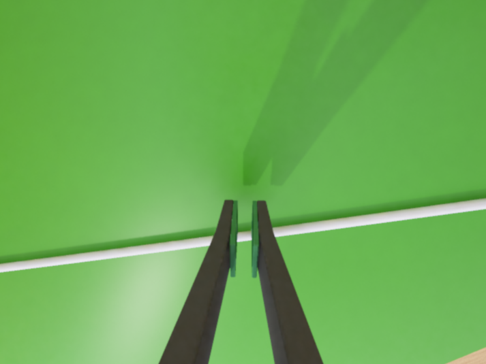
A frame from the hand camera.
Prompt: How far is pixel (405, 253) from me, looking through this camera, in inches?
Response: about 6.5 in

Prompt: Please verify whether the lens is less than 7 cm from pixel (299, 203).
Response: no

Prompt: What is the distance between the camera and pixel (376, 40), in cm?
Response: about 9.5 cm

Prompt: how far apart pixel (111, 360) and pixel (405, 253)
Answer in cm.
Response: about 32.5 cm

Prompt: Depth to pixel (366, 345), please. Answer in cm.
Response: about 24.5 cm

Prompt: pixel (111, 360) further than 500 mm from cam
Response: no

